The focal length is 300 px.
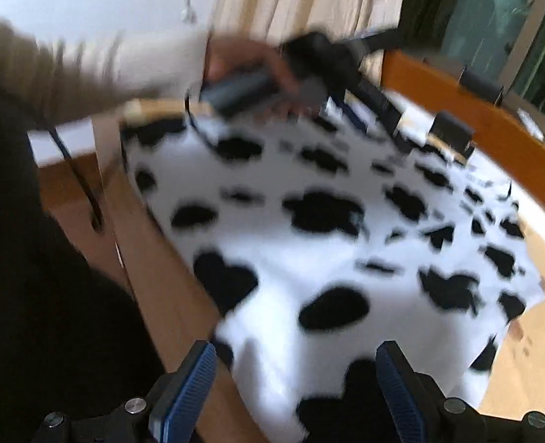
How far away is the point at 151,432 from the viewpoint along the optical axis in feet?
0.197

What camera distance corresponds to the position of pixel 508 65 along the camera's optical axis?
52.8 centimetres

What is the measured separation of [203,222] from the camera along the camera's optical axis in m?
0.231

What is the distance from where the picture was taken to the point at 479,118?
556 mm

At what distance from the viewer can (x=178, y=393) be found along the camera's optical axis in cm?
7.5

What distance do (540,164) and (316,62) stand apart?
0.569 m

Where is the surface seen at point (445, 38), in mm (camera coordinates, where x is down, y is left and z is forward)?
(-601, -515, 705)

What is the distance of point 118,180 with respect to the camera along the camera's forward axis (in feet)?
0.952

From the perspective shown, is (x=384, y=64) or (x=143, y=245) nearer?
(x=143, y=245)

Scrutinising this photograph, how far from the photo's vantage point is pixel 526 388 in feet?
0.578

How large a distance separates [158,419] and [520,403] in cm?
29.3

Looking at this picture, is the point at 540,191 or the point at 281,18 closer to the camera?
the point at 540,191

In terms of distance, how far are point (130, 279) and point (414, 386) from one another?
0.198 metres

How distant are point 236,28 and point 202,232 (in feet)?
3.968

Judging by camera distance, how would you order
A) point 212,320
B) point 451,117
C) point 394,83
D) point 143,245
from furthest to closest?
point 394,83
point 451,117
point 143,245
point 212,320

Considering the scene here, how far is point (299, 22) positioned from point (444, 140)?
25.35 inches

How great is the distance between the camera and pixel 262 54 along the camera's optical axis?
0.245m

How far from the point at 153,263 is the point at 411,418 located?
0.665 ft

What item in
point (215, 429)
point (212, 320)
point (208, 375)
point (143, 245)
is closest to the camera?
point (208, 375)

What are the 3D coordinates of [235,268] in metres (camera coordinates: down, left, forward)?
(0.031, 0.025, 0.200)

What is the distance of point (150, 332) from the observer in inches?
6.88

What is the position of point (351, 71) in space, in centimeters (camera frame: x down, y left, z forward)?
(-13.1, -6.4, 23.0)
